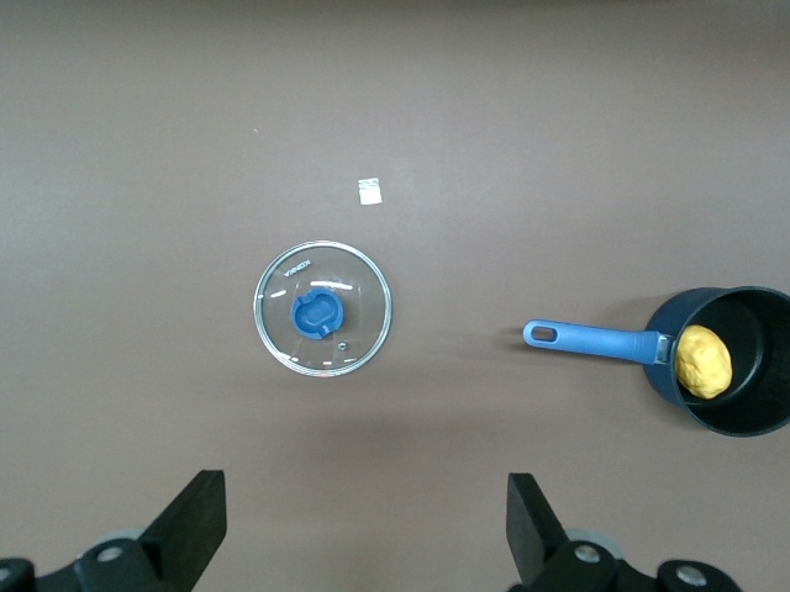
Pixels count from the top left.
Tell me how far the end effector's fingertips are from the lid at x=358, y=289.
A. 21.8 cm
B. 44.6 cm
B.

